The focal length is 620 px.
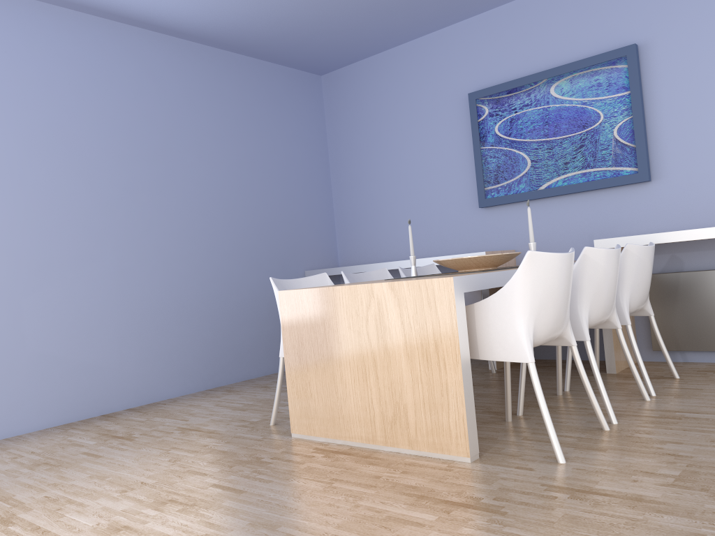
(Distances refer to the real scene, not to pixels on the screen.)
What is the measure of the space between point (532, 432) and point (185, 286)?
9.37 ft

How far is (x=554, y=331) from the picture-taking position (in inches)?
98.6

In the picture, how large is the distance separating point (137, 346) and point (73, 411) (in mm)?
582

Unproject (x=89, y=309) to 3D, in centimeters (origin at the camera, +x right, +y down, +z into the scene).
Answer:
(-175, 27, 405)

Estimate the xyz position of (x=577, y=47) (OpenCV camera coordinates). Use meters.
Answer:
(1.54, -1.55, 4.35)

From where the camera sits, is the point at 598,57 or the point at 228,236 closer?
the point at 598,57

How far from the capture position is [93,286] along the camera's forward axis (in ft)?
13.4

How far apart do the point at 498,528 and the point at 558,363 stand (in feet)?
5.74

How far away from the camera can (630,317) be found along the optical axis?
414 cm

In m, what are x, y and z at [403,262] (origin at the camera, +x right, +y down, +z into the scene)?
(0.36, -0.04, 4.85)

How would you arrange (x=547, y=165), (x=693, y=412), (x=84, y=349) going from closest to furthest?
1. (x=693, y=412)
2. (x=84, y=349)
3. (x=547, y=165)

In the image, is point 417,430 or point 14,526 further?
point 417,430

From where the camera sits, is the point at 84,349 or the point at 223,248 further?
the point at 223,248

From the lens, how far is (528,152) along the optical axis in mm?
4555

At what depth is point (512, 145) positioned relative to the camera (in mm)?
4633

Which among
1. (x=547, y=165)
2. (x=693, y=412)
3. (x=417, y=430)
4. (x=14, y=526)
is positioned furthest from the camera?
(x=547, y=165)

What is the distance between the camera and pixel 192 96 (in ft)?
15.7

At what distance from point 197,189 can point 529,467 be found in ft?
11.1

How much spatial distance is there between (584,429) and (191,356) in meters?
2.94

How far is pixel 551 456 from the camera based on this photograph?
237cm

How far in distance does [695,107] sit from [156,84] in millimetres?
3685

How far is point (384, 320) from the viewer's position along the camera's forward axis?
8.57 feet

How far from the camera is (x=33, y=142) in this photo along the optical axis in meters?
3.87
